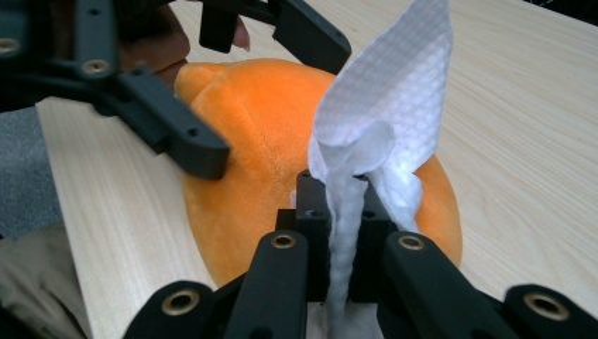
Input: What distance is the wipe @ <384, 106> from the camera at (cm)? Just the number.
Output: 9.5
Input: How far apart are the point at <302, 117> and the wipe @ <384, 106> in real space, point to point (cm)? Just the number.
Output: 3.0
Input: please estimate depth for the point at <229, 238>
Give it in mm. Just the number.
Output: 108
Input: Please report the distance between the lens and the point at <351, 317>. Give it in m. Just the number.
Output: 0.080
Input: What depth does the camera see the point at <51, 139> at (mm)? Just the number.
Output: 258
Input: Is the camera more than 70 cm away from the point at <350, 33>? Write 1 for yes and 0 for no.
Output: 0
